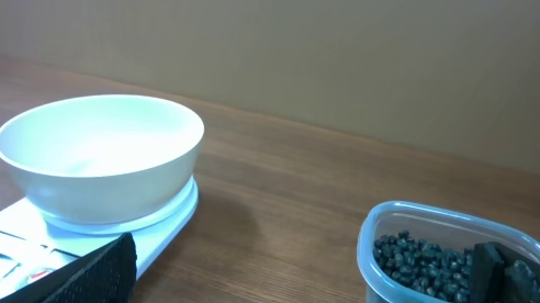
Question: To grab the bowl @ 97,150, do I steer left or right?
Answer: Left, as far as I can tell.

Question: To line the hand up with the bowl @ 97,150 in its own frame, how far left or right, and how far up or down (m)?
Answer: Aligning the claw with the bowl @ 97,150 in the end effector's frame takes 0.233 m left and 0.111 m down.

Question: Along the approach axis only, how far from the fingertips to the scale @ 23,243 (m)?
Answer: Roughly 0.155 m ahead of the tips.

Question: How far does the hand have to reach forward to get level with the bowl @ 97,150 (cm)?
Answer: Still 26.6 cm.

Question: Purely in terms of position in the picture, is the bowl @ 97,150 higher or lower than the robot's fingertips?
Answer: In the picture, the bowl @ 97,150 appears higher than the robot's fingertips.

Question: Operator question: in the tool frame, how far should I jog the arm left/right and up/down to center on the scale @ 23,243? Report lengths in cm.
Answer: The gripper should go 24.0 cm left and 13.9 cm down.

